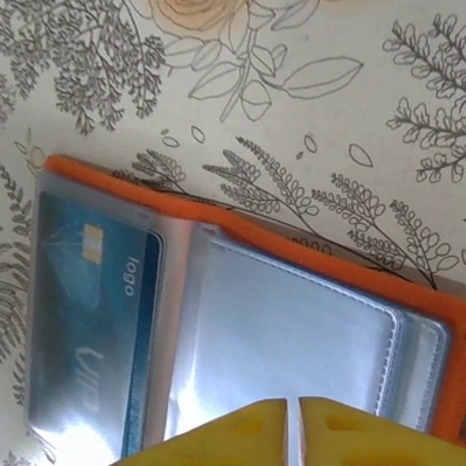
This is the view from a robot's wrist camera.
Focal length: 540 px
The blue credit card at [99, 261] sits 0.09 m from the gripper's fingertips.
